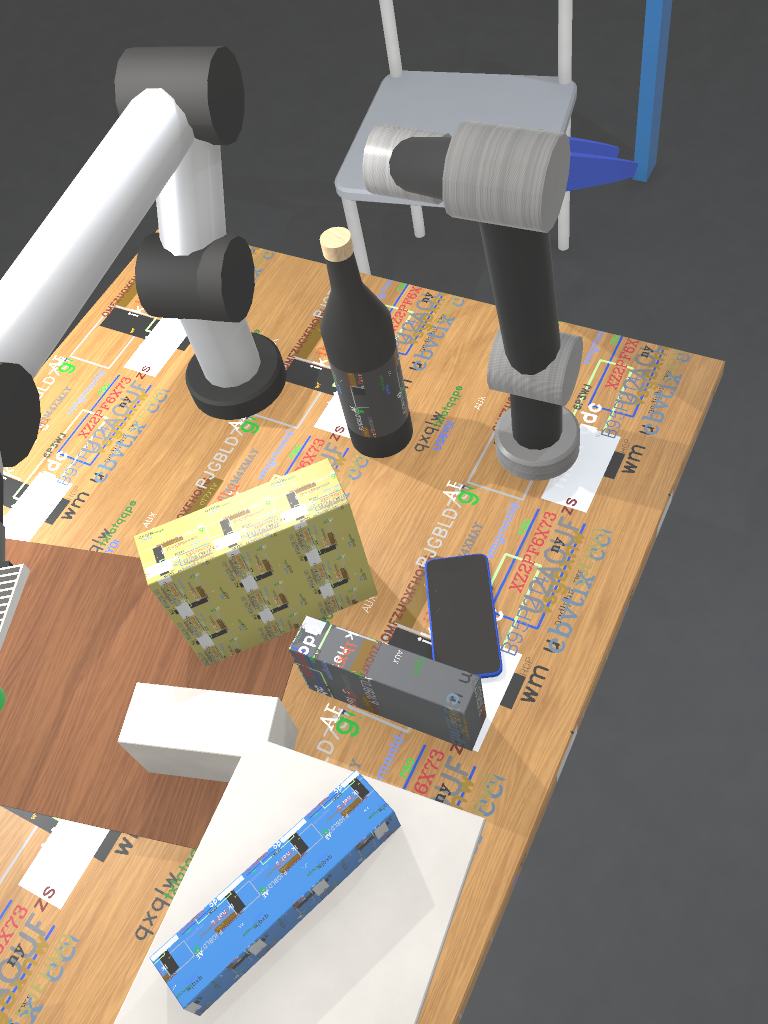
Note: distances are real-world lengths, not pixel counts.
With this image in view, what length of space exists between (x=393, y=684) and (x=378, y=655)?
1.30 inches

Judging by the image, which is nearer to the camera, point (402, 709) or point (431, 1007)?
point (431, 1007)

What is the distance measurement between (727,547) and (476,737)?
1165 millimetres

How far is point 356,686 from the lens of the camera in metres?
0.928

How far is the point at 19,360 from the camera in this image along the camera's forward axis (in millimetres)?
883

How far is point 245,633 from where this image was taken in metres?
1.009

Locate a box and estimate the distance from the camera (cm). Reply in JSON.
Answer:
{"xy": [274, 894], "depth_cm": 66.7}

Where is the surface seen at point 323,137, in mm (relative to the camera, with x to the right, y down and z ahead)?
(-178, -1104, 2872)

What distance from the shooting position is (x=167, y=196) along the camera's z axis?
1036mm

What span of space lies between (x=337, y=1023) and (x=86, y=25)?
11.850 feet

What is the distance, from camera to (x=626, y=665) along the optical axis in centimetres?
182.6

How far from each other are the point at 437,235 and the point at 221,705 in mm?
1910

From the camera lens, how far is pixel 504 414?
111.8 centimetres

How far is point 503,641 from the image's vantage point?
99.9cm

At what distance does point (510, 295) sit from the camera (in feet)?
2.813

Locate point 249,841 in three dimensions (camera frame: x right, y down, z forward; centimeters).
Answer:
(-10.0, 24.6, 72.7)

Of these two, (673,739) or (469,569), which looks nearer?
(469,569)

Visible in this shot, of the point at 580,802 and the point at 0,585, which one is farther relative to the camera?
the point at 580,802
